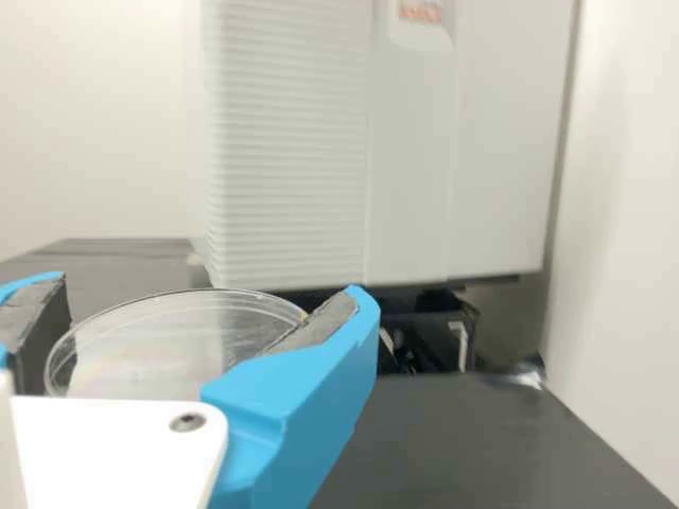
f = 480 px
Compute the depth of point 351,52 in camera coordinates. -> About 366 millimetres.
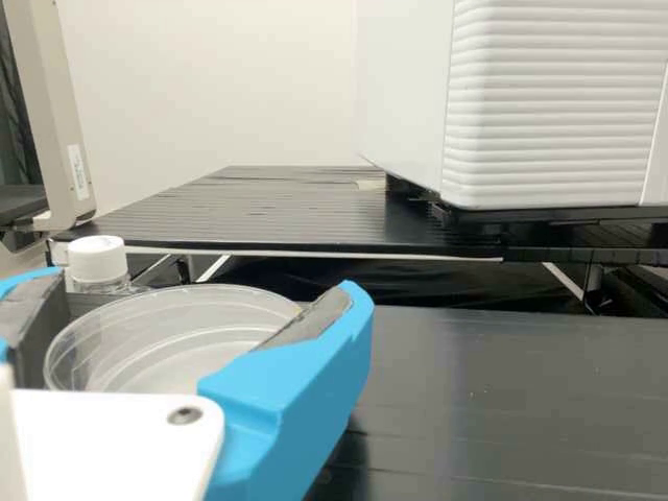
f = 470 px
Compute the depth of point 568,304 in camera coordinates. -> About 658 millimetres.
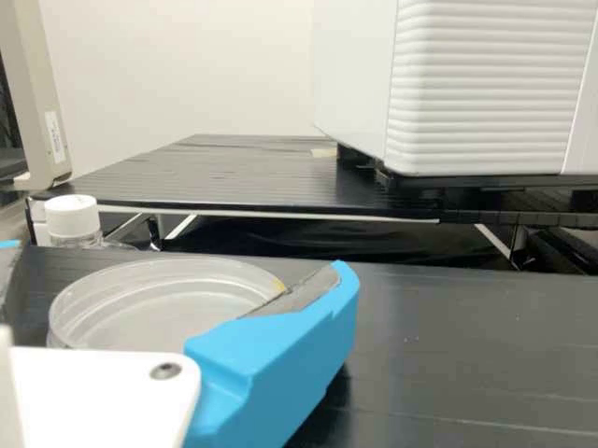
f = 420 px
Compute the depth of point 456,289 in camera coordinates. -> About 238 millimetres.
